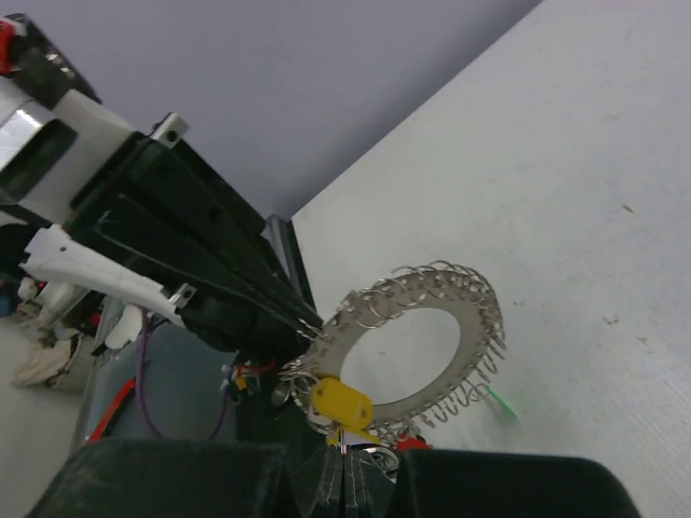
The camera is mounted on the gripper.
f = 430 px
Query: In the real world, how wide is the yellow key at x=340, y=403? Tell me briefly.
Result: Width-wise, the yellow key at x=340, y=403 comes in at 2.3 cm.
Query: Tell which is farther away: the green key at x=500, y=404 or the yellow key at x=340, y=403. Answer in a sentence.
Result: Between the green key at x=500, y=404 and the yellow key at x=340, y=403, the more distant from the lens is the green key.
